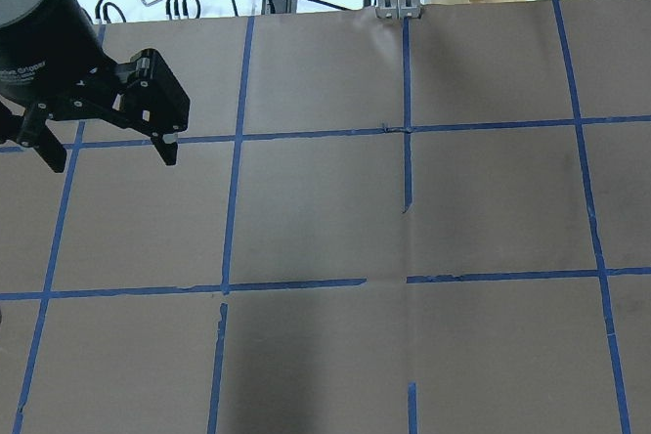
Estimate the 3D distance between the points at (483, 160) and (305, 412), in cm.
42.1
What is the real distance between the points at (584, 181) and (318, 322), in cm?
40.9
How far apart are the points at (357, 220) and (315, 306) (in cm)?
13.7
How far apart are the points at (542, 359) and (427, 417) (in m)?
0.158
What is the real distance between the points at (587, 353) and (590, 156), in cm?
28.8
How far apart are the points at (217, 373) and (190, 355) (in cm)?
4.7
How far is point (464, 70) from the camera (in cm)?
102.3
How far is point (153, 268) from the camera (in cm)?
91.0
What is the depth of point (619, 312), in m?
0.850
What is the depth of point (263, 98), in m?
1.020
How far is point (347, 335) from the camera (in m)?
0.860
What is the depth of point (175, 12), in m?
1.170
